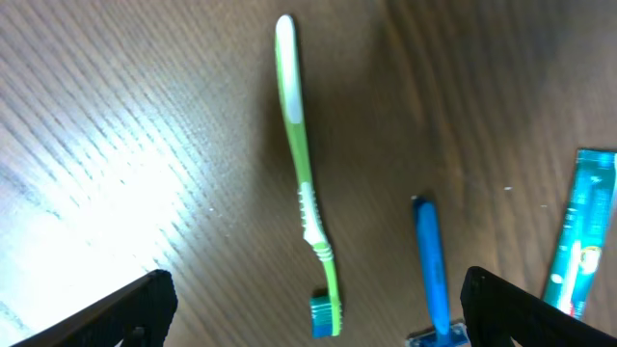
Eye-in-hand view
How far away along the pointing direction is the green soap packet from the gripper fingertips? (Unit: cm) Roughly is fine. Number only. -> 10
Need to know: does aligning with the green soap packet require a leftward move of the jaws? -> no
